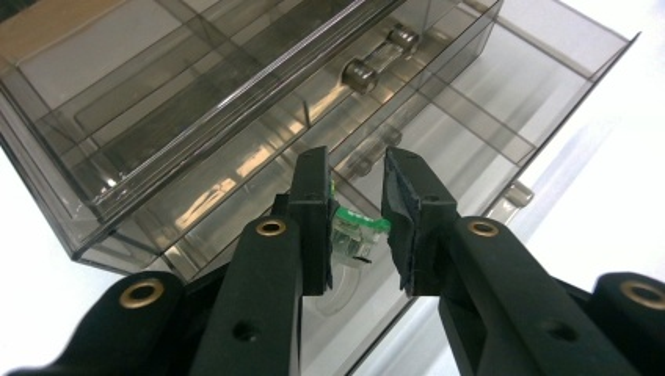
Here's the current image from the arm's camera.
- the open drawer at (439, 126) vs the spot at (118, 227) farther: The open drawer at (439, 126)
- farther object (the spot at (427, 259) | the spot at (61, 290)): The spot at (61, 290)
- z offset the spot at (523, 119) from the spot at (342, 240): 131 millimetres
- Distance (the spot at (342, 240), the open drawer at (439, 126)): 158 millimetres
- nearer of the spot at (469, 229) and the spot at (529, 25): The spot at (469, 229)
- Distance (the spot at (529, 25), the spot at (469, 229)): 250 millimetres
